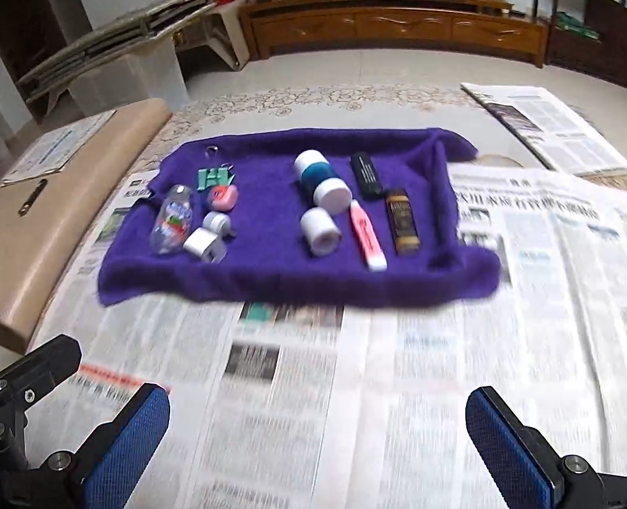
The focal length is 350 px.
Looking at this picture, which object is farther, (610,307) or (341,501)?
(610,307)

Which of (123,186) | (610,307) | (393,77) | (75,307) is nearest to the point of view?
(610,307)

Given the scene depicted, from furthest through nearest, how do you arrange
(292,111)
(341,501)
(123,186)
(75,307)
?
(292,111), (123,186), (75,307), (341,501)

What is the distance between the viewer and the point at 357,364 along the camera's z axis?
0.829 ft

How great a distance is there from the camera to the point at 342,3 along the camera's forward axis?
5.442 feet

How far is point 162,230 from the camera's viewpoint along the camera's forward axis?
0.335m

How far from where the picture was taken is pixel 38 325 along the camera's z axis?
32.8cm

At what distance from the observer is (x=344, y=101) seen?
0.522m

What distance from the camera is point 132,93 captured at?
4.417 ft

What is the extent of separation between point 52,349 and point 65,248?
1.177ft

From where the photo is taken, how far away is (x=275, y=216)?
36.1cm

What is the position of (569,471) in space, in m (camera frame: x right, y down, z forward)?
(0.061, 0.050, 0.054)

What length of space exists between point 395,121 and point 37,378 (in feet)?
1.607

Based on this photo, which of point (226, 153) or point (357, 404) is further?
point (226, 153)

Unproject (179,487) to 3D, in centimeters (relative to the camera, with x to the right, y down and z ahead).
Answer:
(-10.2, 17.2, 20.4)

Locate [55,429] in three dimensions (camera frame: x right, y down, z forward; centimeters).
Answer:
(-25.8, 16.4, 24.0)

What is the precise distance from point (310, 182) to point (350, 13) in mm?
1883

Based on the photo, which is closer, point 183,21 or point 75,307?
point 75,307

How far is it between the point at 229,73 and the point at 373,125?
1.807m

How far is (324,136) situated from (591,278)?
1.093 feet

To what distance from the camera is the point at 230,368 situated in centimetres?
26.5

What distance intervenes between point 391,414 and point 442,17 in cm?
212.1

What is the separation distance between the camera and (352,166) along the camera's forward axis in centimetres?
39.4
